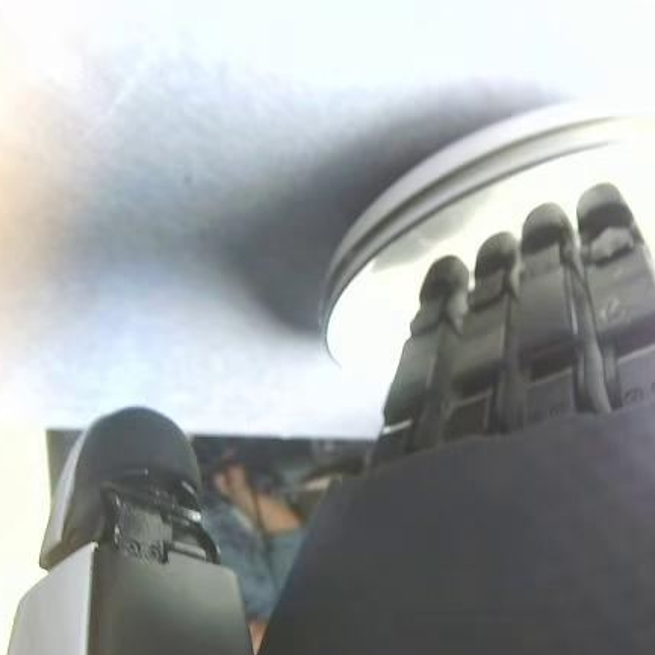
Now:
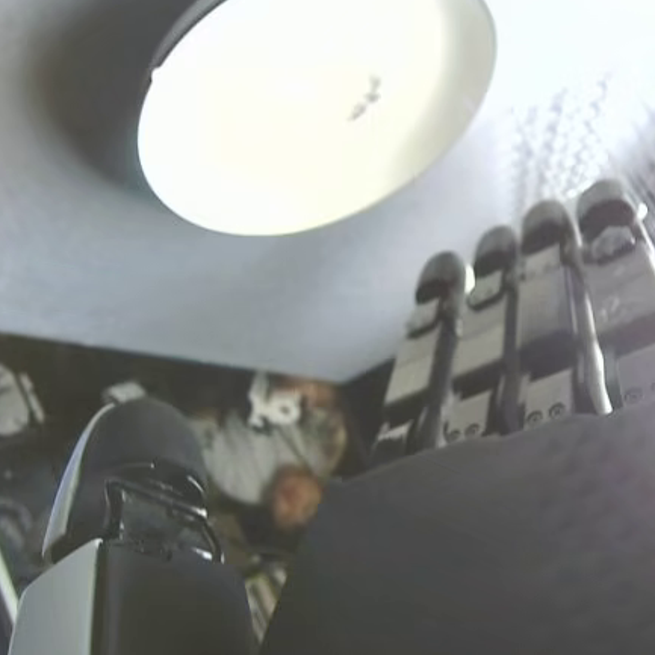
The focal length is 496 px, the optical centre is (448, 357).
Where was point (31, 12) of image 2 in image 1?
[220, 225]
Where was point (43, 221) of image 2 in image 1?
[244, 363]
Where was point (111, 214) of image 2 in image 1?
[302, 351]
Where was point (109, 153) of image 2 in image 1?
[299, 312]
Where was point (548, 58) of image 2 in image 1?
out of view
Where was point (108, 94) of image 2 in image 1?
[295, 272]
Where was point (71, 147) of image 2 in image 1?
[265, 313]
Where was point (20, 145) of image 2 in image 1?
[221, 317]
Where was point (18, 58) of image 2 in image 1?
[214, 259]
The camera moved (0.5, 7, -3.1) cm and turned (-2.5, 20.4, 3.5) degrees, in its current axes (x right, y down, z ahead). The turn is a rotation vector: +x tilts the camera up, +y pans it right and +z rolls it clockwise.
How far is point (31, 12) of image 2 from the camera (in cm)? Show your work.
Same point in image 1: (220, 225)
Lens distortion: too large to triangulate
Estimated depth ≈ 16.1 cm
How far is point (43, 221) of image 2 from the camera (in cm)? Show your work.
Same point in image 1: (244, 363)
Lens distortion: small
Corrected for the turn = (244, 363) rotated by (2.5, -20.4, -3.5) degrees = (-10, 362)
Shift in y = 362 − 221 = 141 px
Pixels from centre = 362 − 357 = 5 px
Depth = (focal length × move down − pixels from centre × move ahead) / shift = (496 × 7 − 5 × (-3.1)) / 141 = (3472 − (-15.5)) / 141 = 3487.5 / 141 = 24.7 cm
